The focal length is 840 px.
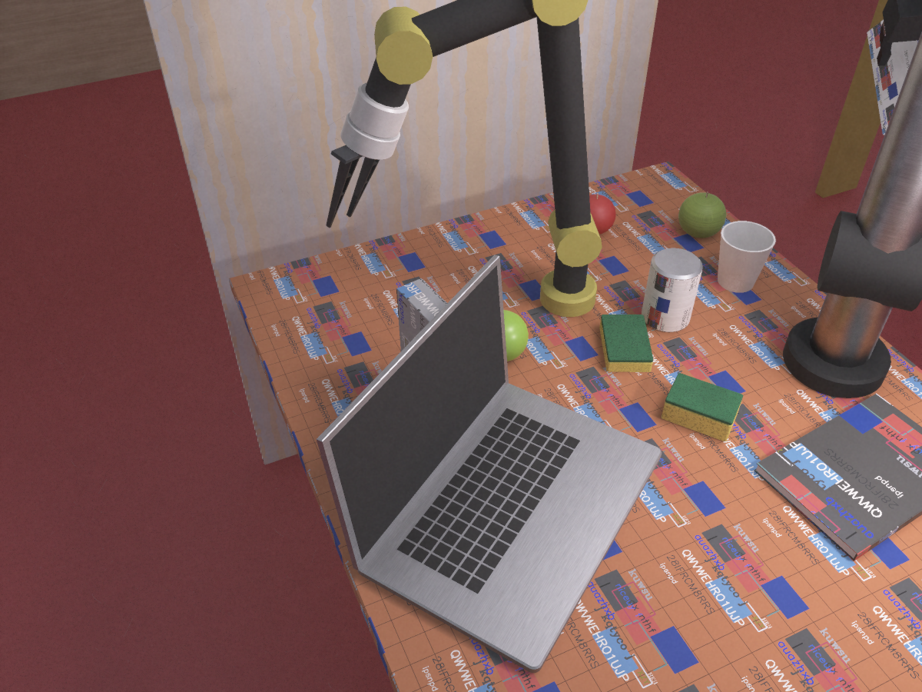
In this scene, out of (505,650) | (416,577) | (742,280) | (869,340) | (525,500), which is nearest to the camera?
(505,650)

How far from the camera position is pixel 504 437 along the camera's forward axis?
1.12 m

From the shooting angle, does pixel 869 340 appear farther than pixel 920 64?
Yes

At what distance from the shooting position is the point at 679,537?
3.336 ft

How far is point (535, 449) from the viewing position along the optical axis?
1101 millimetres

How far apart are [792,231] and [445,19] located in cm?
184.6

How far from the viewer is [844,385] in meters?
1.16

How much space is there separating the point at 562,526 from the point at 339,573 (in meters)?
0.80

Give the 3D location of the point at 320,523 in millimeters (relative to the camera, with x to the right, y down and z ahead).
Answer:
(-295, 375, 1775)

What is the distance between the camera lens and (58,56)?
3.15 metres

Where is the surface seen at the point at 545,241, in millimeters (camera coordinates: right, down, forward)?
(147, -181, 1455)

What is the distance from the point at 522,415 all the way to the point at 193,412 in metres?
1.12

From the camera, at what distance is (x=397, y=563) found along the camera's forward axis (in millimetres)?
978

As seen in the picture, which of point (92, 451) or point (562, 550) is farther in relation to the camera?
point (92, 451)

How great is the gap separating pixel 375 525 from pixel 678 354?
0.54m

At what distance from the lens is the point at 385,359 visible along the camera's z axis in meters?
1.24

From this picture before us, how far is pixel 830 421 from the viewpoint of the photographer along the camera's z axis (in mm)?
1131
